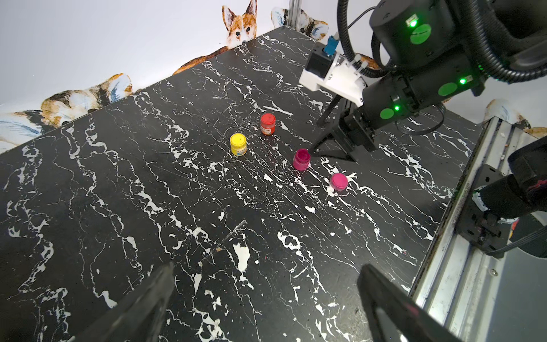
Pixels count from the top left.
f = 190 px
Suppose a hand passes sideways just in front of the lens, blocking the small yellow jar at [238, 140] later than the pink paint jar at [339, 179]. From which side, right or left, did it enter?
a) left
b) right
b)
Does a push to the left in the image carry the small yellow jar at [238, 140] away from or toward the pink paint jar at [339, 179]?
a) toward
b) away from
b)
